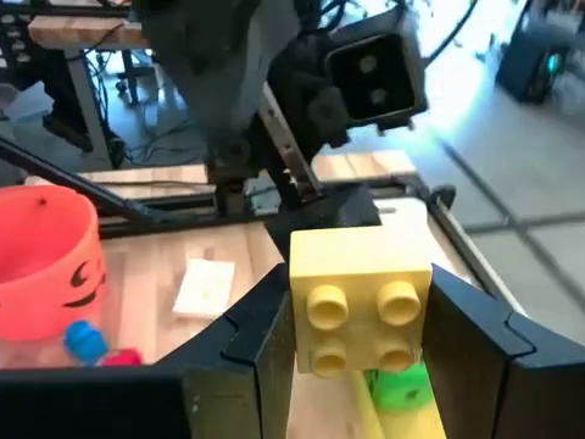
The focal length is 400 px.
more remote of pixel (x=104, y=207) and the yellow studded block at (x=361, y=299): pixel (x=104, y=207)
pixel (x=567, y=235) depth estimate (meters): 2.004
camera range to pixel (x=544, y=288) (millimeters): 1736
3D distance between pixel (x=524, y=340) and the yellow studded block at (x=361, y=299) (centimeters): 3.3
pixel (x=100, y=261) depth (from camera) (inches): 21.0
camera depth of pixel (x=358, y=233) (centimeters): 9.4
